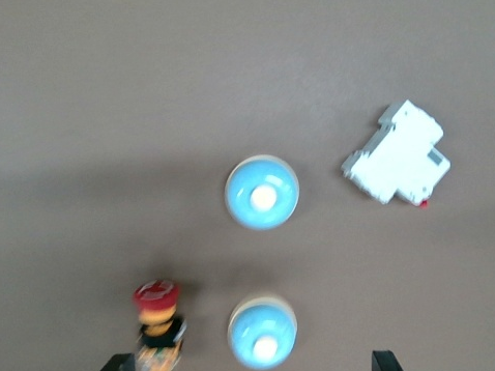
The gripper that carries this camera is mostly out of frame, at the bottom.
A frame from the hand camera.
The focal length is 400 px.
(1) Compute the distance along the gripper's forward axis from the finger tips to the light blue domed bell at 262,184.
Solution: 16.9 cm.
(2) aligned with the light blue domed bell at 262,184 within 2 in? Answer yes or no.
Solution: No.
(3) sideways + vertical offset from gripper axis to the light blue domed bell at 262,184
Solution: Left by 0.2 cm, then up by 6.3 cm.
